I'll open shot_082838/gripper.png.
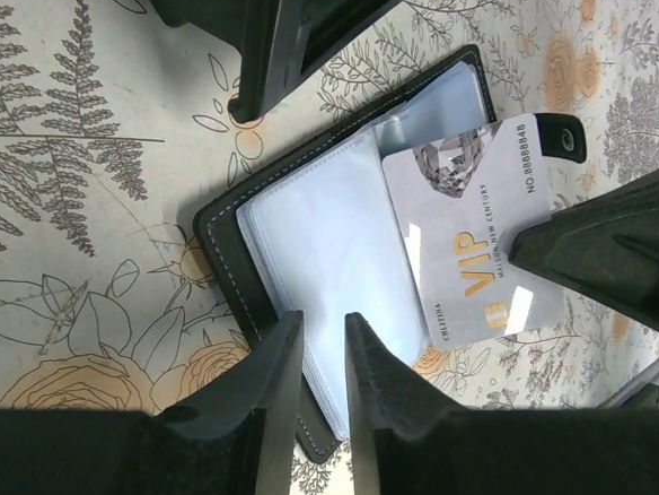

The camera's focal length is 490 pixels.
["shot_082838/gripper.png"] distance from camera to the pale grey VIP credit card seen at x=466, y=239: 182 millimetres
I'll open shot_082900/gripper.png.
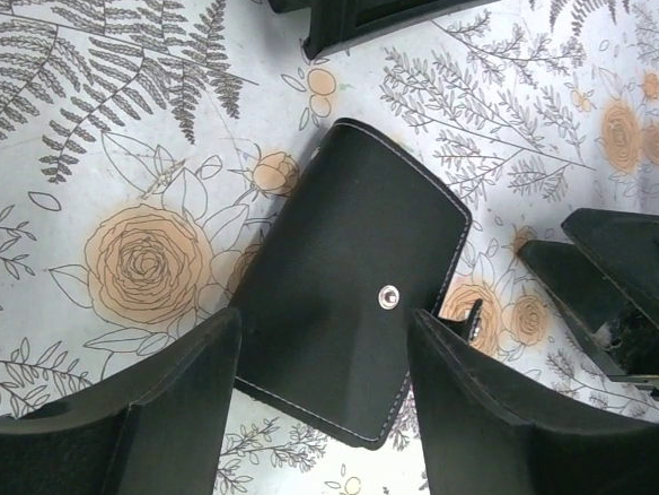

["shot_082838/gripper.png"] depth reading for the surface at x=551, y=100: 273 millimetres
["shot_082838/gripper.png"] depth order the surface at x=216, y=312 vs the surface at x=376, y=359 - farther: the surface at x=216, y=312
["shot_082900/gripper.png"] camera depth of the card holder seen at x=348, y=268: 173 millimetres
